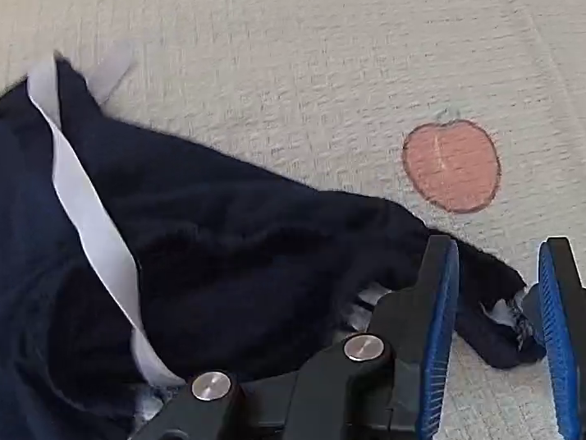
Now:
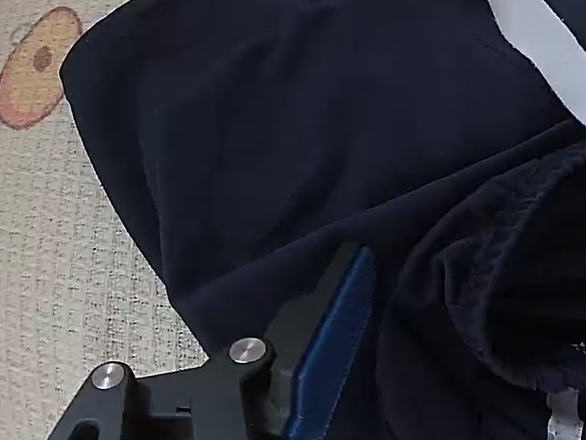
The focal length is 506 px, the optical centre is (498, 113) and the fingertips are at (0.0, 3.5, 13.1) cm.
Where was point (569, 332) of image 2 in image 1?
[122, 378]
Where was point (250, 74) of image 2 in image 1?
out of view
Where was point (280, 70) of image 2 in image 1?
out of view
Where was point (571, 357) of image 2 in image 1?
[125, 395]
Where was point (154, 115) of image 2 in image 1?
out of view
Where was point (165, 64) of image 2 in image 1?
out of view
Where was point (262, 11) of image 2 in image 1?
out of view
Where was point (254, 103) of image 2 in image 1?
out of view
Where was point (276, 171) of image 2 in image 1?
out of view
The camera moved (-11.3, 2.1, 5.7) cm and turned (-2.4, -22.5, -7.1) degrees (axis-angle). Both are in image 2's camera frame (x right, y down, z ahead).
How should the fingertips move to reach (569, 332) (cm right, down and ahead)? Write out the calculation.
In image 1: (122, 378)
Lens distortion: too large to triangulate
Depth: about 11.5 cm
Right of the camera: about 1.7 cm
Down from the camera: about 5.4 cm
Offset = (right, down, depth) - fingertips = (1.7, 5.4, 11.5) - (0.0, 3.5, 13.1) = (1.7, 1.9, -1.6) cm
If I closed now, would that point be between the fingertips? maybe
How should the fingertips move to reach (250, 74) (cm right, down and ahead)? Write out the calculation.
In image 1: out of view, so can't triangulate
Depth: about 12.6 cm
Right of the camera: about -6.7 cm
Down from the camera: about -1.1 cm
Offset = (right, down, depth) - fingertips = (-6.7, -1.1, 12.6) - (0.0, 3.5, 13.1) = (-6.7, -4.6, -0.5) cm
If I closed now, would that point be between the fingertips? no
